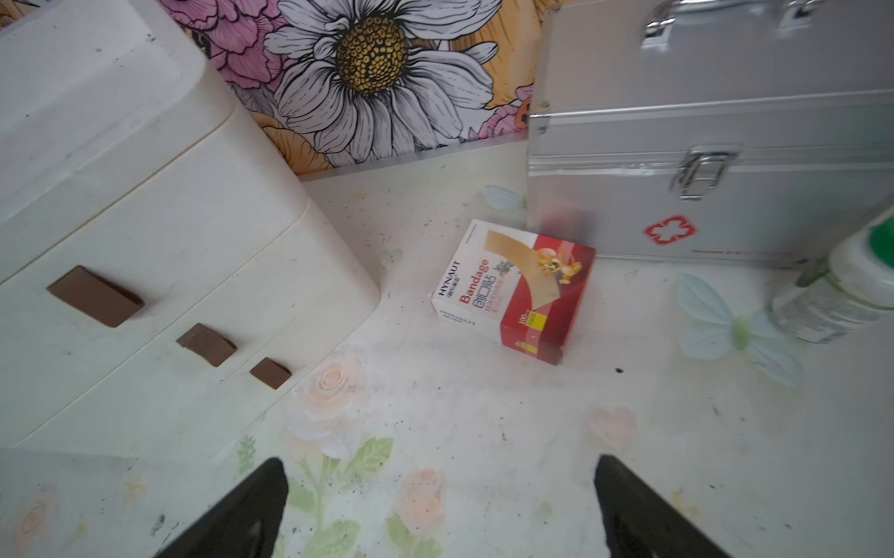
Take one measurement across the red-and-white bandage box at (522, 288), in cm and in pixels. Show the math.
Actual span ≈ 12.9 cm
Edges: (449, 263), (578, 308)
Span in pixels = √((578 − 449)² + (308 − 263)²) = 137 px
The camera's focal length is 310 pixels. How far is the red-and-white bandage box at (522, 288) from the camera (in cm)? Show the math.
Distance = focal length × actual span / span in pixels = 310 × 12.9 / 137 = 29.2 cm
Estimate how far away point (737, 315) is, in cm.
28.3
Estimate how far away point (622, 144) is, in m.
0.227
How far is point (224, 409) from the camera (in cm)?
31.1
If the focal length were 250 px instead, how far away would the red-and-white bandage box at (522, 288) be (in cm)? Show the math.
Distance = focal length × actual span / span in pixels = 250 × 12.9 / 137 = 23.5 cm
